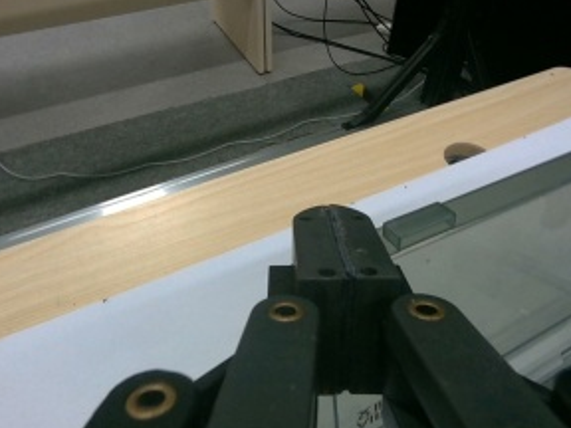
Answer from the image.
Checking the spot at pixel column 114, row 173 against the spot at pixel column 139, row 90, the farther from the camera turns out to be the spot at pixel column 139, row 90.
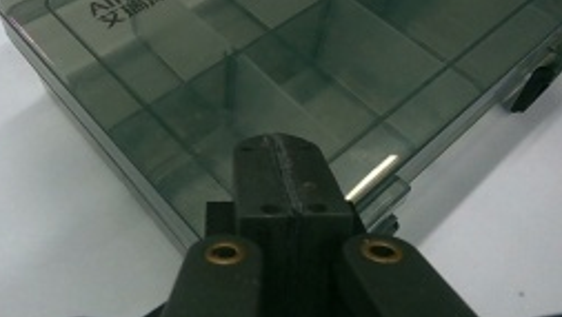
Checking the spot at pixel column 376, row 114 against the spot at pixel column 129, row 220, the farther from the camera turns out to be the spot at pixel column 376, row 114.
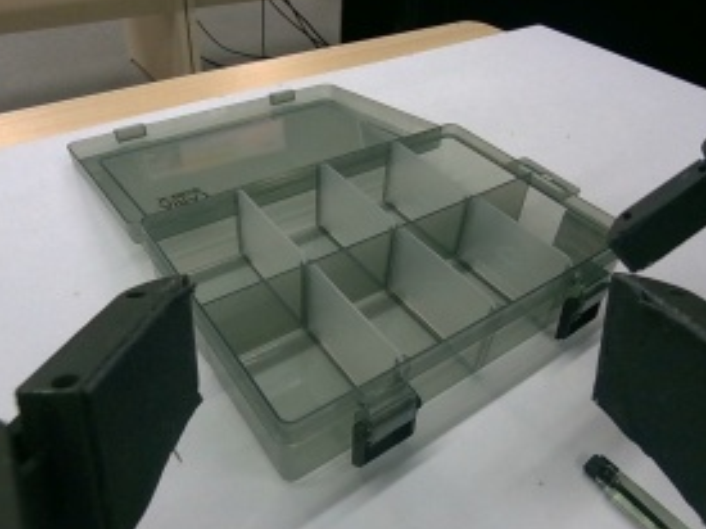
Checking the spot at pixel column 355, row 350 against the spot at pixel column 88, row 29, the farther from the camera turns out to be the spot at pixel column 88, row 29.
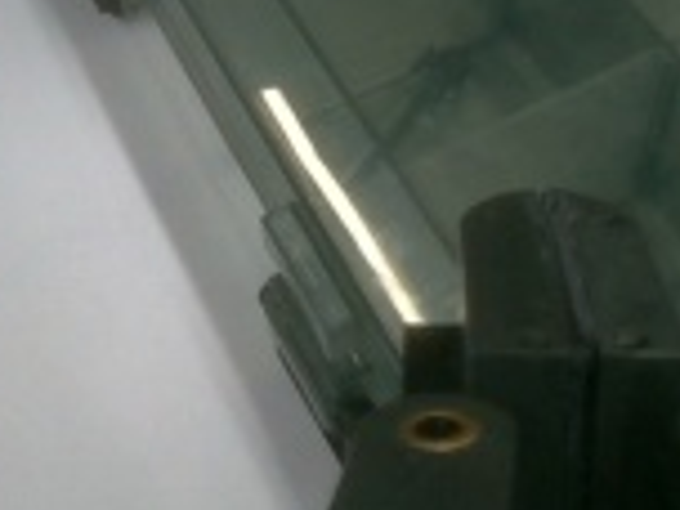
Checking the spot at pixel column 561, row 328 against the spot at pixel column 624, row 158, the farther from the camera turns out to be the spot at pixel column 624, row 158.
